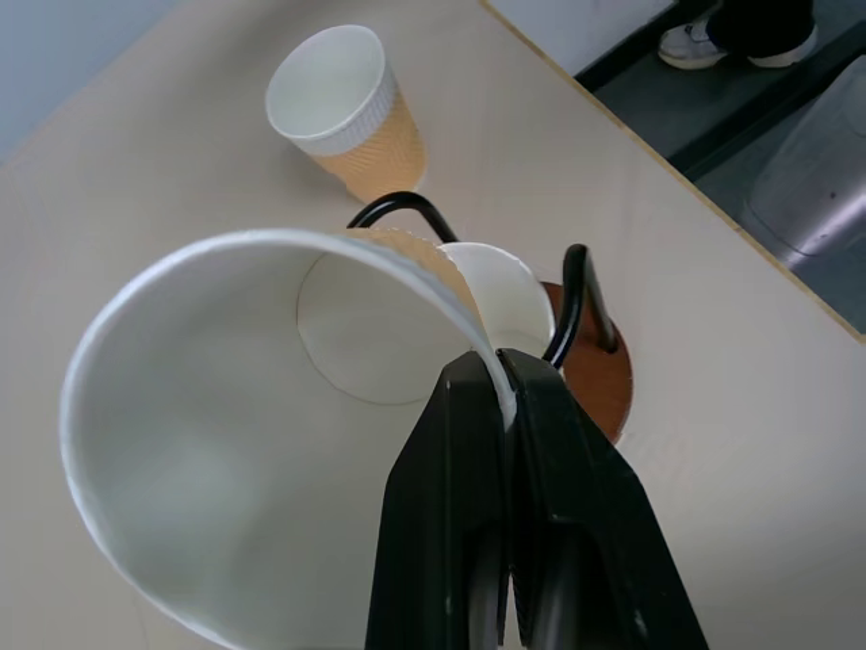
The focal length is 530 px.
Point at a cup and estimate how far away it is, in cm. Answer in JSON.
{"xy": [361, 115], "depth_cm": 25.7}
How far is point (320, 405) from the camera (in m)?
0.14
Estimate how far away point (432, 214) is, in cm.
18.4
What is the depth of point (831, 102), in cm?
39.2
